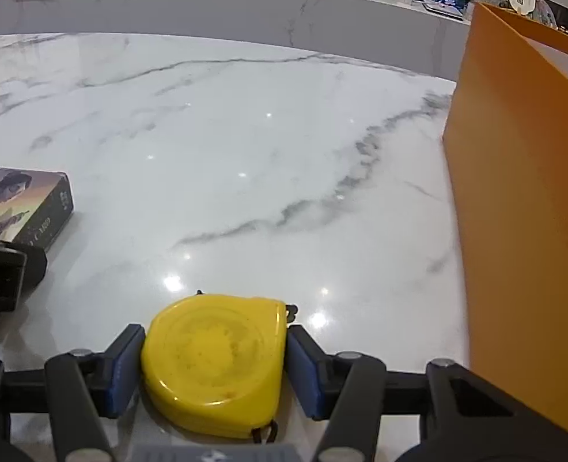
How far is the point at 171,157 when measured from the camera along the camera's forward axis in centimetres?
25.3

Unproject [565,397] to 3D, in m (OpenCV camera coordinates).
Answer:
(0.078, 0.043, 0.091)

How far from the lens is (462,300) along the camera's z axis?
0.188 m

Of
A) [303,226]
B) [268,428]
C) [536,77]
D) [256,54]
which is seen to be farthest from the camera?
[256,54]

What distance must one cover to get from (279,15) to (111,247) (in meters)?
1.451

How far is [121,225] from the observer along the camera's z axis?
0.202 metres

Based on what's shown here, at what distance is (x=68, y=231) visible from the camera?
195mm

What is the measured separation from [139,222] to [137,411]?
0.362ft

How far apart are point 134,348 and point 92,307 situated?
2.57 inches

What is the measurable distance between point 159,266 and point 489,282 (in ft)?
0.472

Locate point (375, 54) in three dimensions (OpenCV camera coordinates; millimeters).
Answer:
(345, -625, 1438)

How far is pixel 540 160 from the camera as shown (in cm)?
13.8

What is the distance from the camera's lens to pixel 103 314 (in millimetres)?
162

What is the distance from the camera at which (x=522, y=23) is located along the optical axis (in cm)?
25.1

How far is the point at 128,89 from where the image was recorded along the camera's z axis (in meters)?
0.326

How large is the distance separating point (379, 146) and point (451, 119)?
0.061 metres

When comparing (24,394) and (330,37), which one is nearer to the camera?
(24,394)

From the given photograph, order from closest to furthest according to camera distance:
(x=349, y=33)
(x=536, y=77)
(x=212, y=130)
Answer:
(x=536, y=77) → (x=212, y=130) → (x=349, y=33)

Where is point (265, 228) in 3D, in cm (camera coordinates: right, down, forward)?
(-0.9, -0.1, 21.2)

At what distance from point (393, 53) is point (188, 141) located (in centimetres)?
136.7

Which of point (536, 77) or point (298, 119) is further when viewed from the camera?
point (298, 119)

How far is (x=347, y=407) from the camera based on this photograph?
0.244ft

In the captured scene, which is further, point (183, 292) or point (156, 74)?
point (156, 74)
